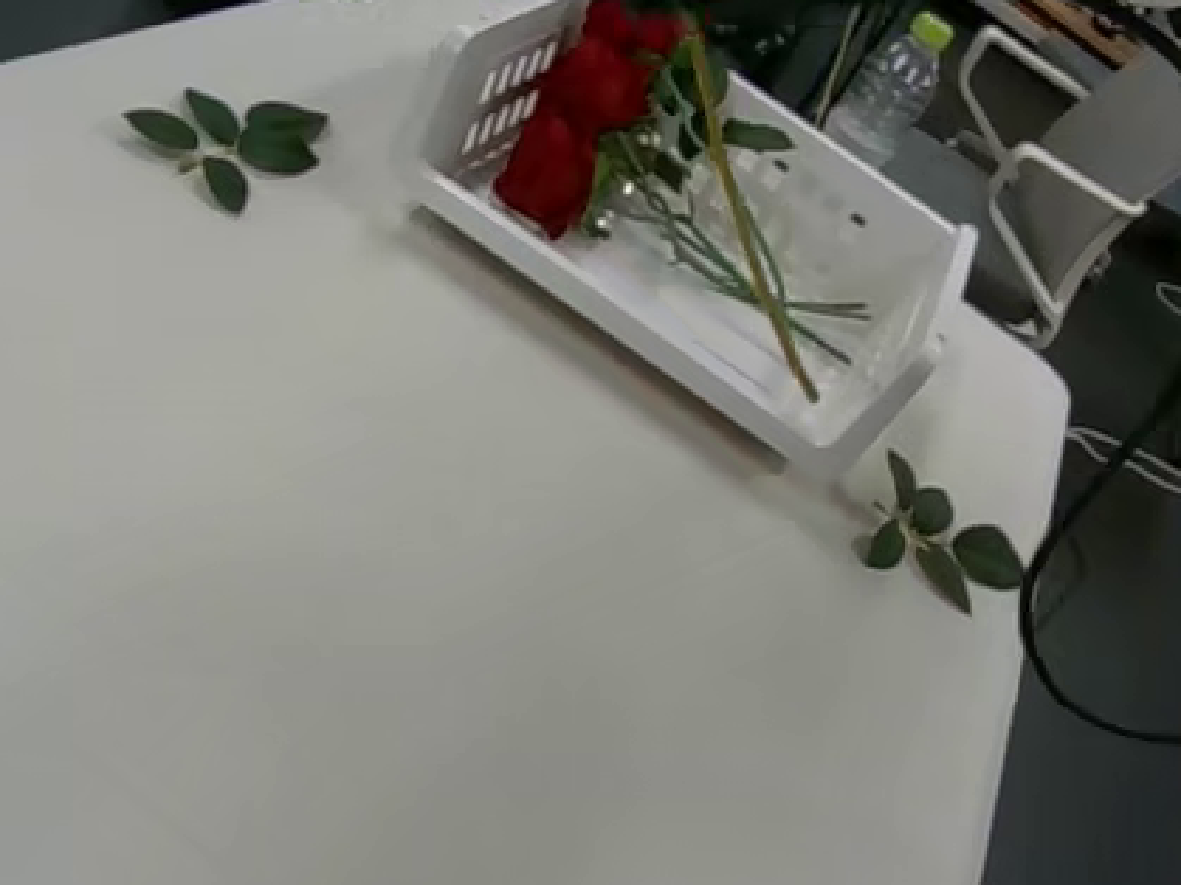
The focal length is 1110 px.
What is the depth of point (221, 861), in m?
0.412
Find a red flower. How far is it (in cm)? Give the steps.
Location: (553, 173)
Endpoints: (513, 147), (588, 197)
Size in the image = √((588 − 513)² + (197 − 147)²) = 90 px
True size ≈ 6.2 cm
Depth = focal length × true size ÷ size in the image = 1110 × 6.2 ÷ 90 = 76.5 cm
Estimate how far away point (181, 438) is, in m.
0.534
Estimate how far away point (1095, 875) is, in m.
1.829
